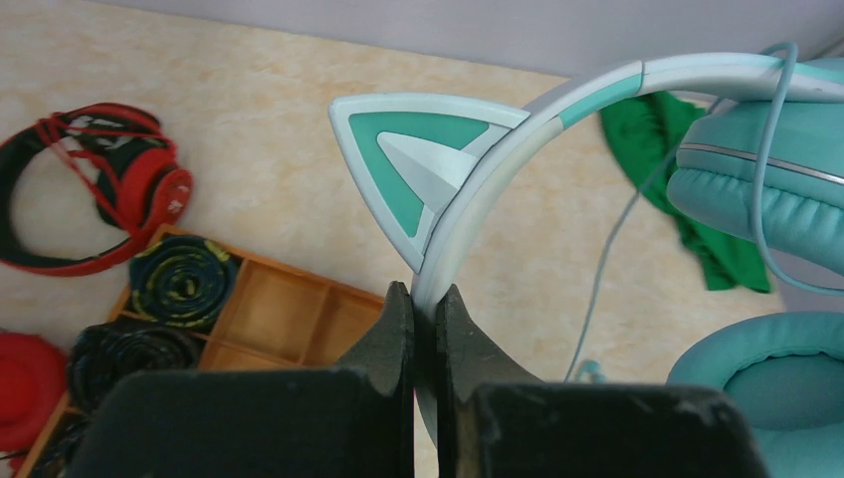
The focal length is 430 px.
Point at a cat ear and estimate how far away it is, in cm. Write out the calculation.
Pixel: (414, 136)
Edge pixels: (339, 99), (461, 185)
Apparent size = sqrt((461 - 339)^2 + (185 - 99)^2) = 149 px
Real size: about 3.9 cm
Depth = focal length * real size / apparent size = 430 * 3.9 / 149 = 11.3 cm
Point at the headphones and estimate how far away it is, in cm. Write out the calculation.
Pixel: (141, 186)
Edge pixels: (96, 104), (96, 272)
Apparent size = 272 - 104 = 168 px
Real size: about 15.9 cm
Depth = focal length * real size / apparent size = 430 * 15.9 / 168 = 40.7 cm
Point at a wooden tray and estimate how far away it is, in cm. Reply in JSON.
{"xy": [294, 318], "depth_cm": 45.9}
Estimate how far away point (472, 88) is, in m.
0.637
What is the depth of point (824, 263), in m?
0.109
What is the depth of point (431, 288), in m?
0.120
